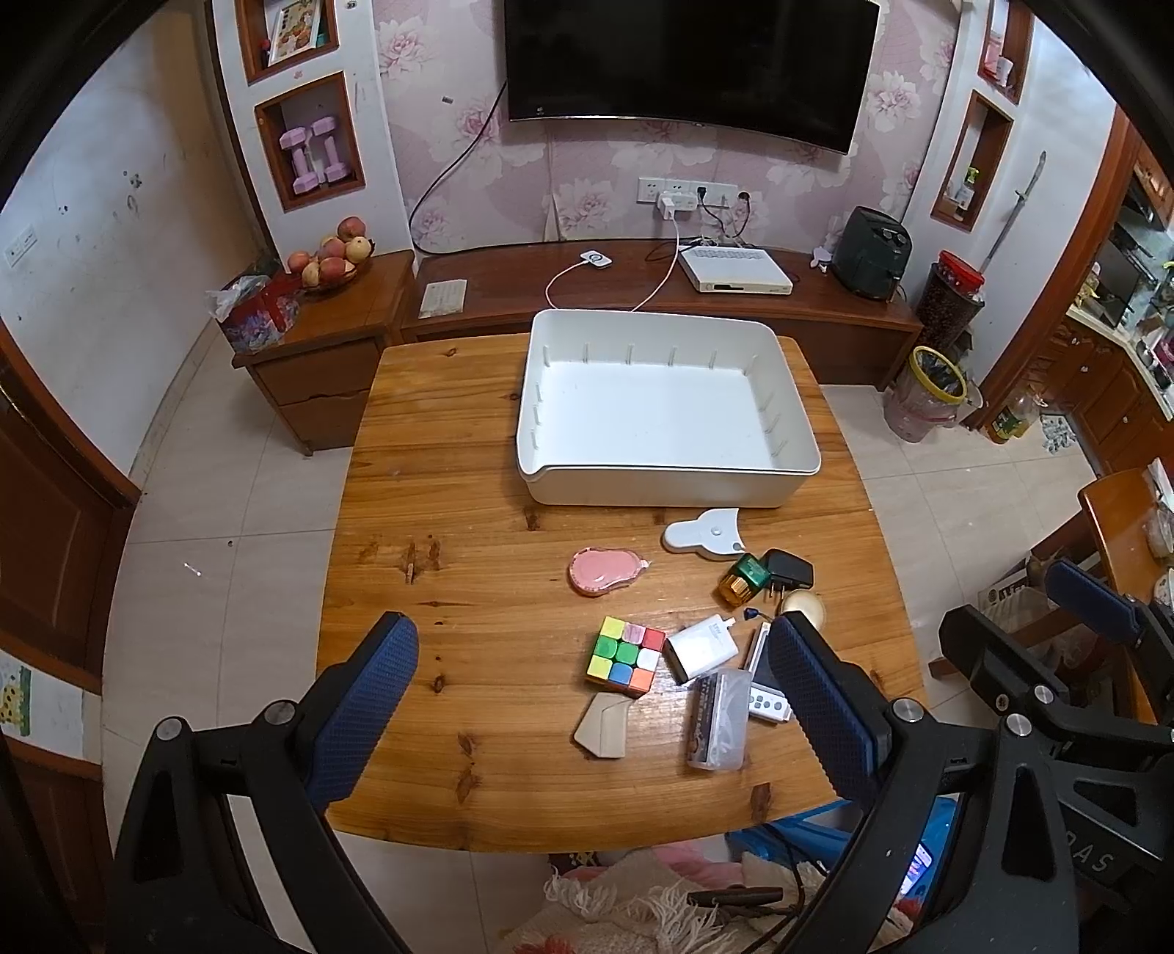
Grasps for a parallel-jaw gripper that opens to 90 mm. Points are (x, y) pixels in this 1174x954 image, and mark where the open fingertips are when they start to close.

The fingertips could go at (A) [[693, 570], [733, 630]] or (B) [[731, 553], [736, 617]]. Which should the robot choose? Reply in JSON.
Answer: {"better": "B", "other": "slips"}

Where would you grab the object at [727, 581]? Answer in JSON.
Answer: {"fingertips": [[713, 560], [772, 605]]}

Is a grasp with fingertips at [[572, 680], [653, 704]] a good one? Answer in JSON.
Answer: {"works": true}

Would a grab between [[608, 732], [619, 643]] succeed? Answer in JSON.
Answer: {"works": false, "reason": "too_narrow"}

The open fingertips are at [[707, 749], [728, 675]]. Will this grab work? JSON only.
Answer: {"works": false, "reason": "finger_hits_object"}

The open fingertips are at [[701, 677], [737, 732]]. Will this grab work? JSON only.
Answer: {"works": false, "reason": "finger_hits_object"}

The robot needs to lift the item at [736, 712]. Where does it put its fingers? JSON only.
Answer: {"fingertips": [[668, 732], [762, 713]]}

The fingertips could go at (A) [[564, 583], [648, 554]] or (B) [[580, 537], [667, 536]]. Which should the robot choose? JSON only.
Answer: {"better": "A", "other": "misses"}

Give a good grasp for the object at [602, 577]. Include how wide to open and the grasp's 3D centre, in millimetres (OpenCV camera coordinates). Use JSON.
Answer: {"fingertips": [[564, 568], [654, 575]], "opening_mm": 90, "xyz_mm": [20, 80, 440]}

